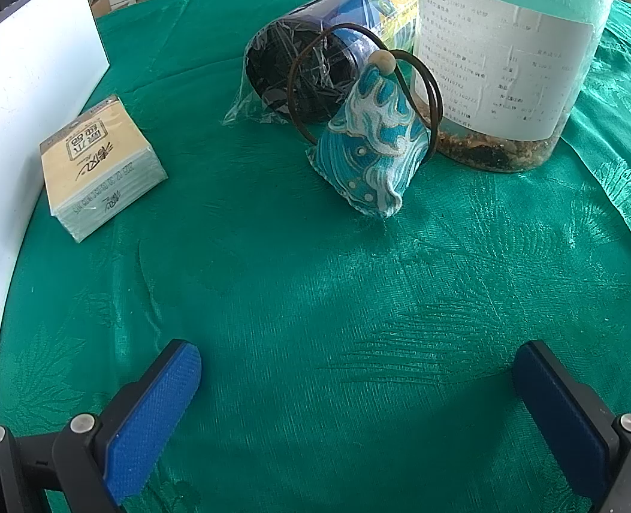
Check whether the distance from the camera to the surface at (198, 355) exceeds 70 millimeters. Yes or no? yes
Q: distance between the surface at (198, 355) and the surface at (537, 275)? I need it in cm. 12.5 centimeters
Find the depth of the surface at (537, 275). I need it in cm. 12.2 centimeters
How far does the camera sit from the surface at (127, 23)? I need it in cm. 32.6 centimeters
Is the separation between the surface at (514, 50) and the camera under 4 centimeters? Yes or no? no
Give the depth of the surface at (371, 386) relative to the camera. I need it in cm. 10.9 centimeters
